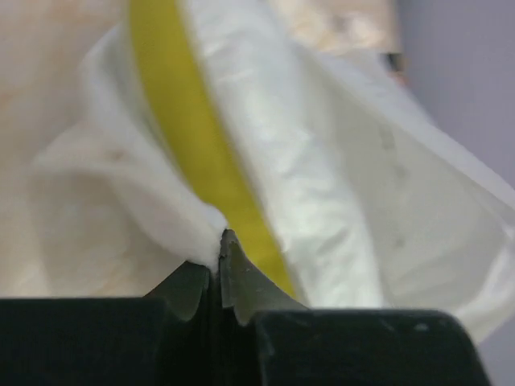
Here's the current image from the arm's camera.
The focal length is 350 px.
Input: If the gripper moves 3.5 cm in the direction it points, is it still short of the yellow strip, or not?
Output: Yes.
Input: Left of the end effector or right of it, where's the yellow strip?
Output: Left.
